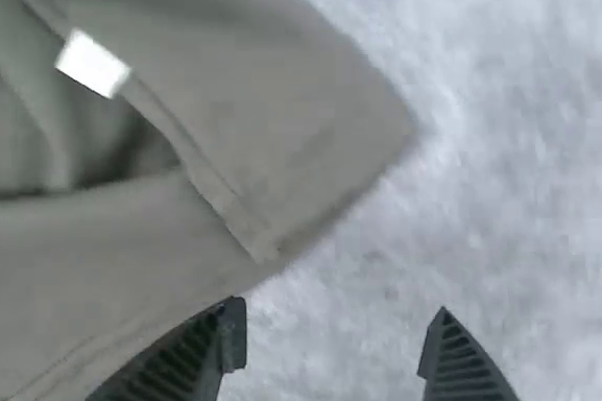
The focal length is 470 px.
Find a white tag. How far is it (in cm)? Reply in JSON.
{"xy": [92, 64], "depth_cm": 14.3}
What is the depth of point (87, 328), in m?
0.173
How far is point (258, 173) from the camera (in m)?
0.160
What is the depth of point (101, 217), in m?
0.157
